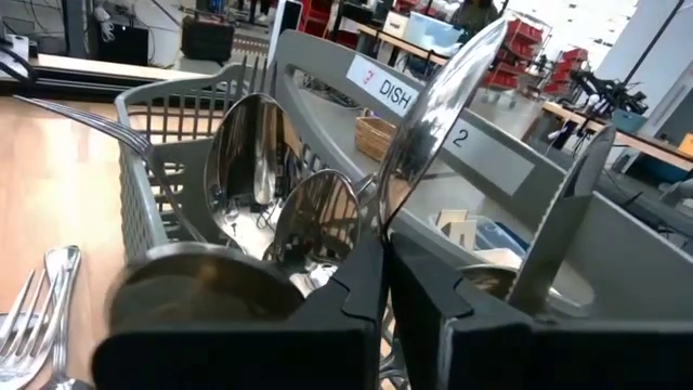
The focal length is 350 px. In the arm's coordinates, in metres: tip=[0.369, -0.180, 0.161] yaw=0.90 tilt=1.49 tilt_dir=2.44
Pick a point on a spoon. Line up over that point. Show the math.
Spoon: pixel (439, 98)
Going straight down, the gripper lands at: (379, 252)
Offset right in the image ≈ 0.001 m
Offset up in the image ≈ 0.007 m
Image right, in the arm's axes = (cos(yaw), sin(yaw)) = (cos(0.90), sin(0.90)) = (0.622, 0.783)
Image up, in the arm's axes = (-sin(yaw), cos(yaw)) = (-0.783, 0.622)
Move = offset right × image right + offset up × image up = 0.001 × (0.622, 0.783) + 0.007 × (-0.783, 0.622) = (-0.005, 0.005) m
Goal = tip + move = (0.369, -0.180) + (-0.005, 0.005) = (0.364, -0.175) m
Distance to move = √((-0.005)² + 0.005²) = 0.007 m
Lined up already (within 0.02 m)? 0.007 < 0.02, so yes
